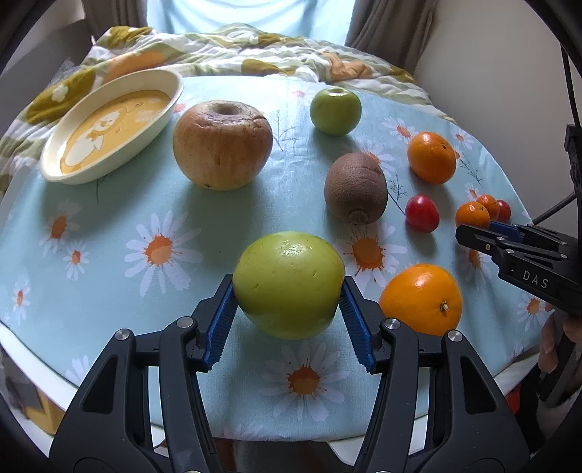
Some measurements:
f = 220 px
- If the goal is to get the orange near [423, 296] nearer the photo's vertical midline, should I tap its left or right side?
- right
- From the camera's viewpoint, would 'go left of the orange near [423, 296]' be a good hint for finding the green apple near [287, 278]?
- yes
